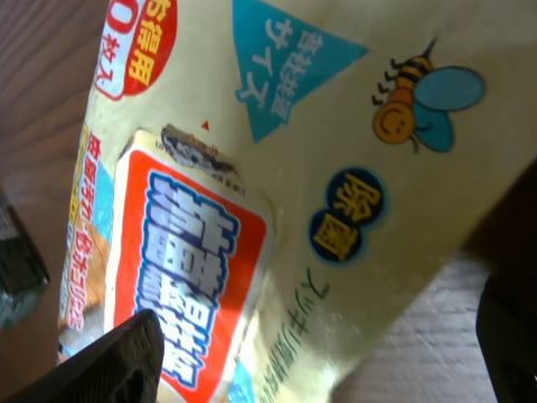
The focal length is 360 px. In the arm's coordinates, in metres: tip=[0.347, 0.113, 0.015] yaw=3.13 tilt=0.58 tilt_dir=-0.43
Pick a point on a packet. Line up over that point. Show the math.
Packet: pixel (377, 106)
Going straight down, the gripper lands at: (331, 312)
Gap right in the picture ≈ 0.010 m
Gap up in the picture ≈ 0.058 m
Picture right, in the arm's axes = (cos(yaw), sin(yaw)) = (cos(3.13), sin(3.13)) = (-1.000, 0.012)
Picture up, in the arm's axes = (-sin(yaw), cos(yaw)) = (-0.012, -1.000)
Move = gap right × picture right + gap up × picture up = 0.010 × (-1.000, 0.012) + 0.058 × (-0.012, -1.000) = (-0.011, -0.058) m
New position = tip + move = (0.347, 0.113) + (-0.011, -0.058) = (0.336, 0.055) m
Distance to move = √((-0.011)² + (-0.058)²) = 0.059 m
Lined up before moving (within 0.02 m)? 0.059 ≥ 0.02, so no
